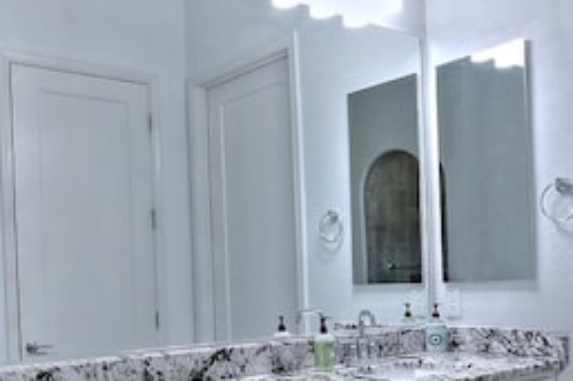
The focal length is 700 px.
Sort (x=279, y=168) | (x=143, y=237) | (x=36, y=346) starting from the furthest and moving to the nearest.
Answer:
(x=279, y=168) > (x=143, y=237) > (x=36, y=346)

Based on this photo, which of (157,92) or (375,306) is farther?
(375,306)

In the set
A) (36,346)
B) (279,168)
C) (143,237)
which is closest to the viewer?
(36,346)

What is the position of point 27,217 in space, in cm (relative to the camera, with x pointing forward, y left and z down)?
(183, 70, 7)

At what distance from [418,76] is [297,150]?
0.70 meters

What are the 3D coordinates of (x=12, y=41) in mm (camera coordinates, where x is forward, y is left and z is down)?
(1883, 744, -398)

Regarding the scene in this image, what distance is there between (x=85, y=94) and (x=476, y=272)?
5.16ft

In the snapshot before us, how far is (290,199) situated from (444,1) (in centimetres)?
106

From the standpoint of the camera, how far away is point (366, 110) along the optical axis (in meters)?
2.76

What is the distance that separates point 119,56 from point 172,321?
800mm

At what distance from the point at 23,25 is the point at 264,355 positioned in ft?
3.97

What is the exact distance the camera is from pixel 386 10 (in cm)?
279

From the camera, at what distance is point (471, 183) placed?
8.98 feet

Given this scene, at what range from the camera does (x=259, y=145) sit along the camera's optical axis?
239 centimetres

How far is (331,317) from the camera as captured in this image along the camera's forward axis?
2.50 metres

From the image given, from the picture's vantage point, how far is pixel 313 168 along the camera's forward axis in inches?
100

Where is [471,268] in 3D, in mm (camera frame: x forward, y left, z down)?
(2703, -694, 307)

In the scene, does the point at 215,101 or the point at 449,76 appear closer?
the point at 215,101

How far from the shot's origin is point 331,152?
262 cm

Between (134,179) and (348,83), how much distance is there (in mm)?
1007

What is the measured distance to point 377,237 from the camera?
269cm

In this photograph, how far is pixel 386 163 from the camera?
9.13 ft

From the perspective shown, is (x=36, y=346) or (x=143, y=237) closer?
(x=36, y=346)
